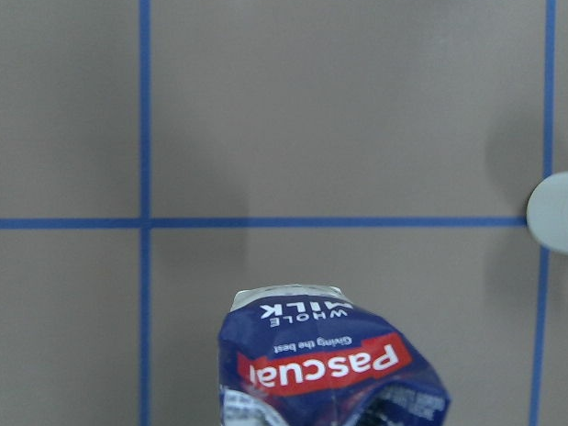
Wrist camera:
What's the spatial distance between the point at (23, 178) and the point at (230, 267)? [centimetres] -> 21.8 cm.
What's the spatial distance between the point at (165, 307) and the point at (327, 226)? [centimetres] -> 18.1 cm.
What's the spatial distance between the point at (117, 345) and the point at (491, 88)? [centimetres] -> 45.8 cm.
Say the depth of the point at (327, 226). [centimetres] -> 43.2 cm.
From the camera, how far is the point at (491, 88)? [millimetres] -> 432 mm.
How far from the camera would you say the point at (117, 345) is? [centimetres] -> 42.8 cm.
